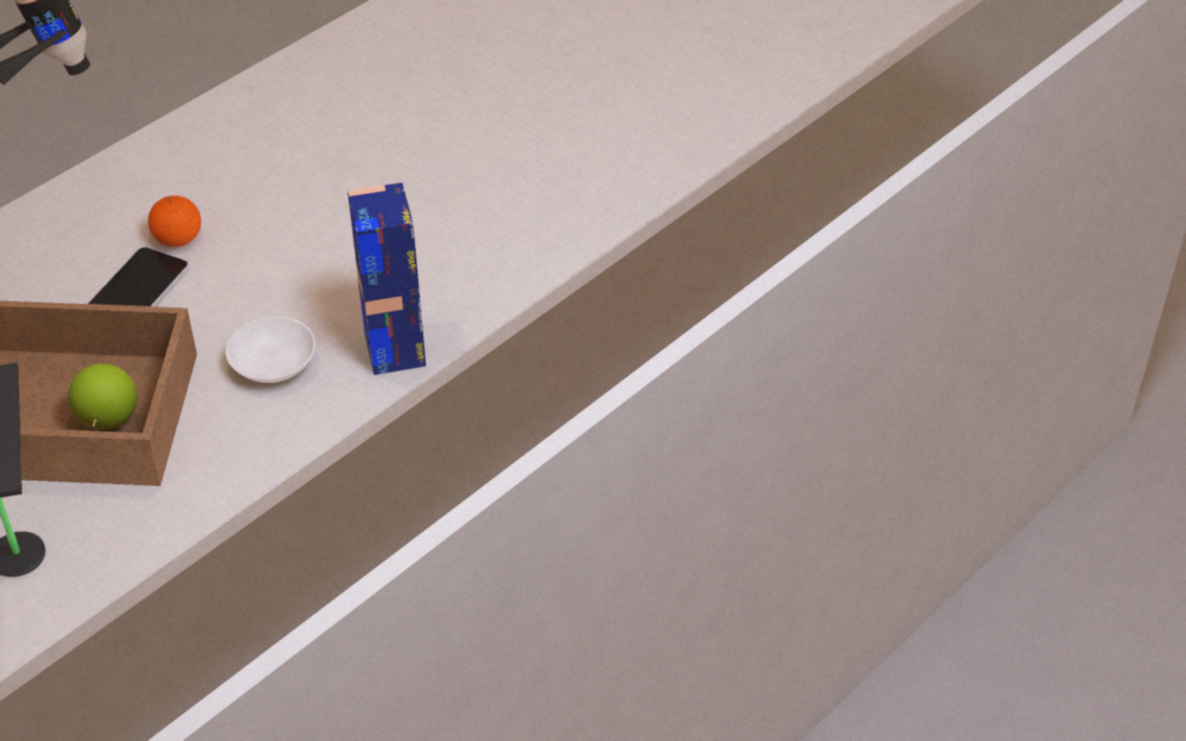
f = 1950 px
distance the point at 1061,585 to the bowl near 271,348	1.3 meters
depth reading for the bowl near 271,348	2.3 meters
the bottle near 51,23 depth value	2.4 meters
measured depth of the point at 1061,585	2.9 meters
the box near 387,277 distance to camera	2.1 meters
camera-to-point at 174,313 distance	2.2 meters
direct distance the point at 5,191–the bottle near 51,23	1.3 meters
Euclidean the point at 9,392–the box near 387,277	0.4 meters
